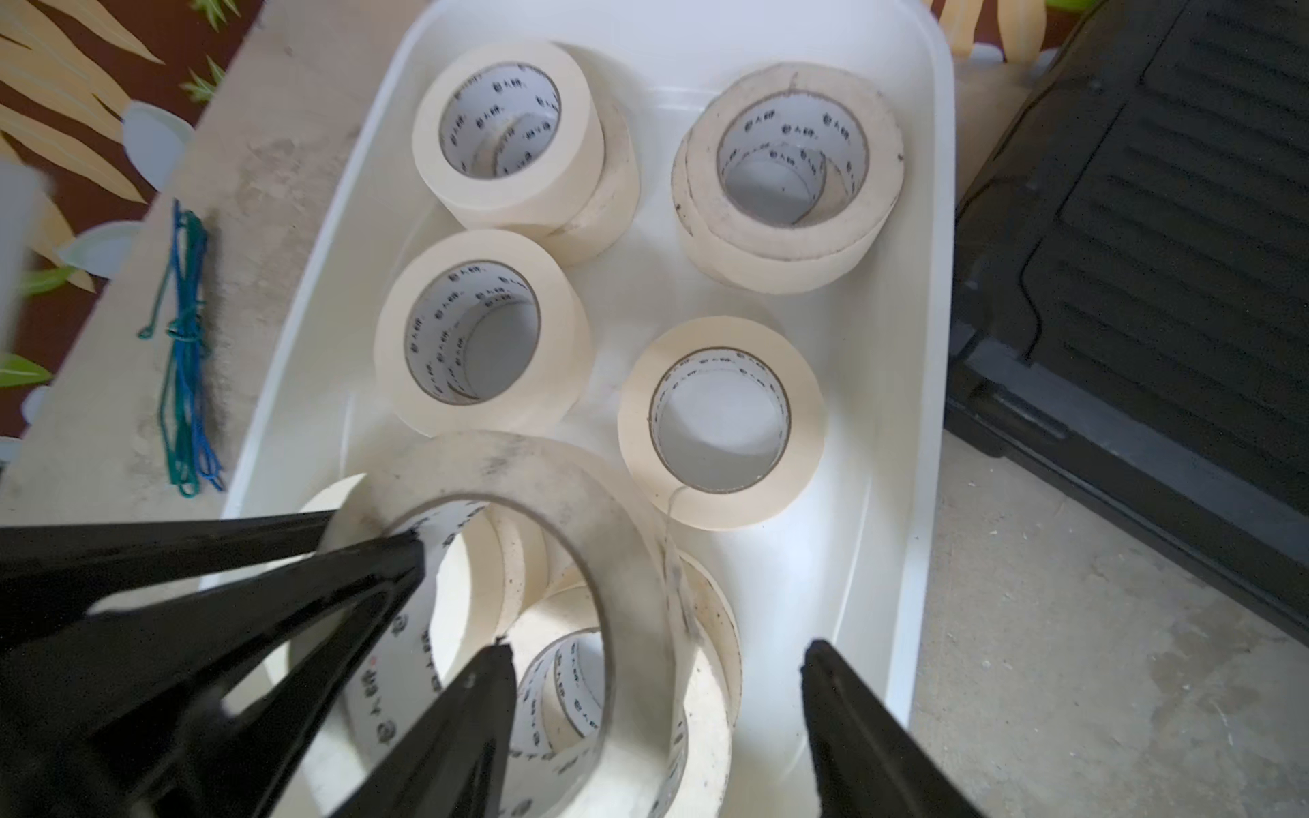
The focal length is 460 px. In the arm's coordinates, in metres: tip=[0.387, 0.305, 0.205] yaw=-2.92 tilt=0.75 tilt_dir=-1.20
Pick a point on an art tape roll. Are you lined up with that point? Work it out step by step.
Art tape roll: at (720, 404)
Going straight down, the gripper lands at: (663, 653)
Gap right in the picture ≈ 0.018 m
Gap up in the picture ≈ 0.107 m
Picture right, in the arm's axes = (cos(yaw), sin(yaw)) = (cos(-2.92), sin(-2.92)) = (-0.976, -0.220)
Picture up, in the arm's axes = (-sin(yaw), cos(yaw)) = (0.220, -0.976)
Move = gap right · picture right + gap up · picture up = 0.018 · (-0.976, -0.220) + 0.107 · (0.220, -0.976) = (0.006, -0.108) m
Goal = tip + move = (0.387, 0.305) + (0.006, -0.108) = (0.393, 0.197) m
Length of the move = √(0.006² + (-0.108)²) = 0.108 m
Lined up (within 0.02 m)? 0.108 ≥ 0.02, so no
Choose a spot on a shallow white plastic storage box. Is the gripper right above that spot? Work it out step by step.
Shallow white plastic storage box: at (825, 572)
Going straight down, the gripper lands at: (663, 653)
Gap right in the picture ≈ 0.073 m
Gap up in the picture ≈ 0.011 m
Picture right, in the arm's axes = (cos(yaw), sin(yaw)) = (cos(-2.92), sin(-2.92)) = (-0.976, -0.220)
Picture up, in the arm's axes = (-sin(yaw), cos(yaw)) = (0.220, -0.976)
Move = gap right · picture right + gap up · picture up = 0.073 · (-0.976, -0.220) + 0.011 · (0.220, -0.976) = (-0.069, -0.027) m
Goal = tip + move = (0.387, 0.305) + (-0.069, -0.027) = (0.318, 0.278) m
Length of the move = √((-0.069)² + (-0.027)²) = 0.074 m
Lined up (within 0.02 m)? 0.074 ≥ 0.02, so no
